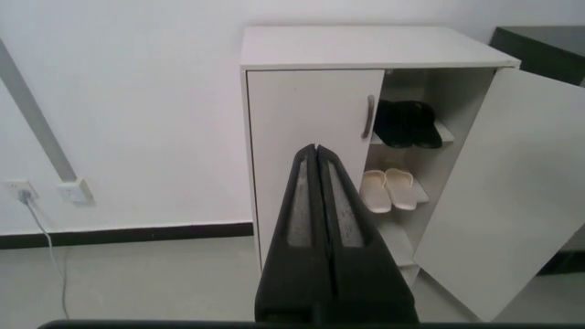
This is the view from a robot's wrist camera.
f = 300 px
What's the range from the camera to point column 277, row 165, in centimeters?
55.1 centimeters
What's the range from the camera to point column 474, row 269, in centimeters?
66.6 centimeters
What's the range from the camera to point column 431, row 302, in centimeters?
87.7 centimeters
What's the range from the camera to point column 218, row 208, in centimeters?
94.5 centimeters
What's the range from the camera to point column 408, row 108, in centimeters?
69.4 centimeters
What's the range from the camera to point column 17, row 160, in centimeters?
77.8 centimeters
